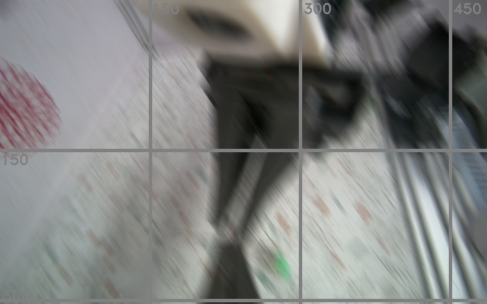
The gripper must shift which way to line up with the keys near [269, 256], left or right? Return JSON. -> {"answer": "right"}
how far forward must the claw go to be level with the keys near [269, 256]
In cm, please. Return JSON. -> {"answer_cm": 11.6}
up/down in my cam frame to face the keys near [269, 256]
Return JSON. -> {"answer": "down"}
